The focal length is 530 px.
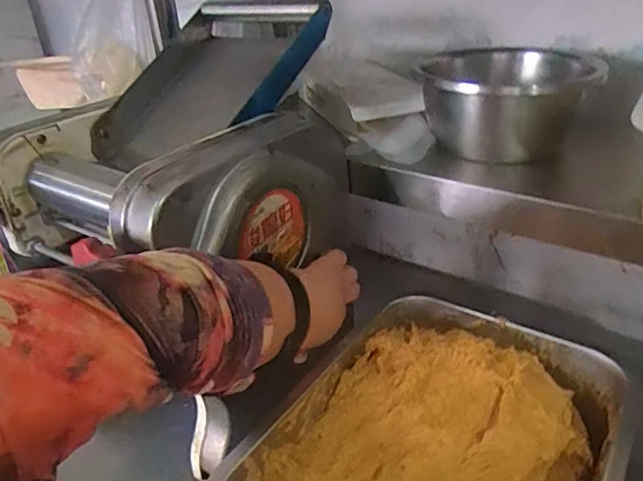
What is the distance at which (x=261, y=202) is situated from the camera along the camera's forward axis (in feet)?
1.479

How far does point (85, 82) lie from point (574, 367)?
666 mm

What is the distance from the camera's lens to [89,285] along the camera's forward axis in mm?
264

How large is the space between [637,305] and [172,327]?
2.506ft

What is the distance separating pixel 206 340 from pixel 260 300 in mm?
57

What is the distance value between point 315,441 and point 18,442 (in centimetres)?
32.5

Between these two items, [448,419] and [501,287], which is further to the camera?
[501,287]

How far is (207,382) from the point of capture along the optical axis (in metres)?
0.321

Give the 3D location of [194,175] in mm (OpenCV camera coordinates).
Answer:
(-99, -50, 412)

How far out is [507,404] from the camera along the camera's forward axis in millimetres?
478

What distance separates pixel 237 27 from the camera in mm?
717

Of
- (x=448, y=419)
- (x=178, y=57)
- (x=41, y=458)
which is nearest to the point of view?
(x=41, y=458)

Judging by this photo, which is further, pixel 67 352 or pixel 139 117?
pixel 139 117

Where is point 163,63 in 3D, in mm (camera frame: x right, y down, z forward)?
(-183, -204, 610)

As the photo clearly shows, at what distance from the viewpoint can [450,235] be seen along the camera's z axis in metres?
0.915

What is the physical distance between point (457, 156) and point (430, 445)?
0.304 meters

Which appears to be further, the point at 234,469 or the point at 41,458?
the point at 234,469

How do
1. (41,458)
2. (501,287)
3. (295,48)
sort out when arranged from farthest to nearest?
(501,287) > (295,48) > (41,458)

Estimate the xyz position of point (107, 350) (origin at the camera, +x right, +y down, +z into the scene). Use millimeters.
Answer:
(-102, 53, 251)

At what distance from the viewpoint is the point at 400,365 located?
0.543 metres

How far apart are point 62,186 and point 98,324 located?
320 mm

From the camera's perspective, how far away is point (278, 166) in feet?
1.474

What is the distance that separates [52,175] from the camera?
0.525 meters
